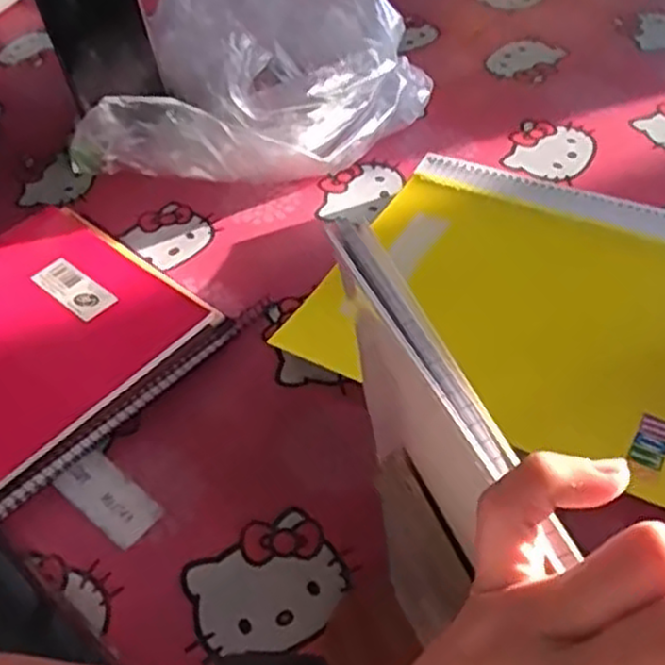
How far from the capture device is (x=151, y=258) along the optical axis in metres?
0.59

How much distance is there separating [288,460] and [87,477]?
12.1 centimetres

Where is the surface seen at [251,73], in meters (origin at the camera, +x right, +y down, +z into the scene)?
(-0.071, -0.228, 0.658)

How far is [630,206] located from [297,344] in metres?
0.26

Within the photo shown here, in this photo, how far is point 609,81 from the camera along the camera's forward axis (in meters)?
0.69

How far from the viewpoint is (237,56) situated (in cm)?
64.8

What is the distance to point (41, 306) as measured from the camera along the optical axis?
545mm

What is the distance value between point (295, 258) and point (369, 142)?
12.8cm

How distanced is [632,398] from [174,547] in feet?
0.88

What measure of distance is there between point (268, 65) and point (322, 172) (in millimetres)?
144

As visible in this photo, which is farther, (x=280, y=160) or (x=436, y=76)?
(x=436, y=76)

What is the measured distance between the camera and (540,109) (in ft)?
2.21

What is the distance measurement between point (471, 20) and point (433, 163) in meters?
0.31

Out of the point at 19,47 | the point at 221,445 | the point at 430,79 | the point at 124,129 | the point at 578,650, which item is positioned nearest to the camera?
the point at 578,650

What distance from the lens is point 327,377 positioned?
499 millimetres

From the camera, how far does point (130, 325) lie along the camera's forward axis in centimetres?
53.0

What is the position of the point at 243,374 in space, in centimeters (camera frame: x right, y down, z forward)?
(-5.9, 2.7, 50.5)

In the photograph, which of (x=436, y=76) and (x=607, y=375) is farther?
(x=436, y=76)

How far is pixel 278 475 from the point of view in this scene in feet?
1.49

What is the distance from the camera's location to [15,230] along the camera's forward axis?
1.938 feet

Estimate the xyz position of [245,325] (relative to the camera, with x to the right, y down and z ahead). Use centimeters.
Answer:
(-6.0, -0.5, 52.4)

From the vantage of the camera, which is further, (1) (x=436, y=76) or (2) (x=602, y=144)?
(1) (x=436, y=76)

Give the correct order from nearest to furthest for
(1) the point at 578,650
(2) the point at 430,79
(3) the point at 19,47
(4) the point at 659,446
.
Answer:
(1) the point at 578,650
(4) the point at 659,446
(2) the point at 430,79
(3) the point at 19,47
